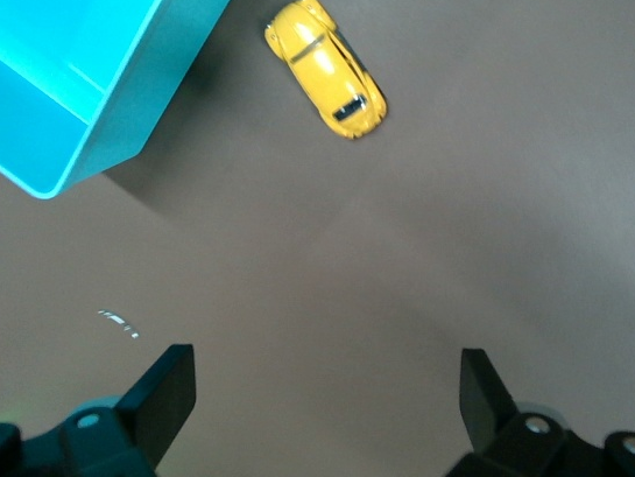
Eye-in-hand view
between the yellow beetle car and the small pale scrap, the one farther from the fingertips is the small pale scrap.
The teal bin at x=100, y=7 is out of line with the gripper, and to fix that it must be moved in the image to the right.
Sliding the small pale scrap over to the teal bin at x=100, y=7 would move it in the image in this vertical direction: up.
